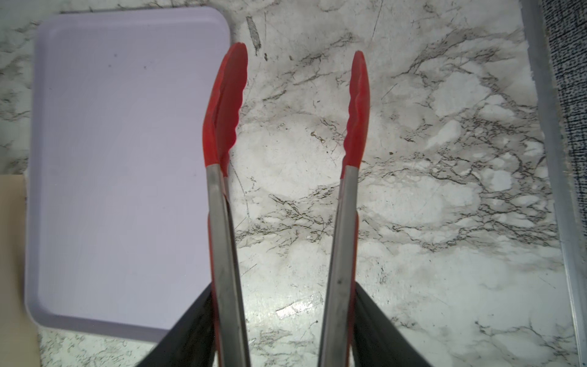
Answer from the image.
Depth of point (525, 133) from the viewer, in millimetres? 218 mm
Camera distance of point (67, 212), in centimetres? 27.5 cm
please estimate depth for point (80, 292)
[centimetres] 27.2 cm
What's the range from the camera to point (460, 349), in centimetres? 22.5 cm
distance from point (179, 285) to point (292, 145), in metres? 0.216 m
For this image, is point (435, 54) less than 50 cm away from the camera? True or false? True
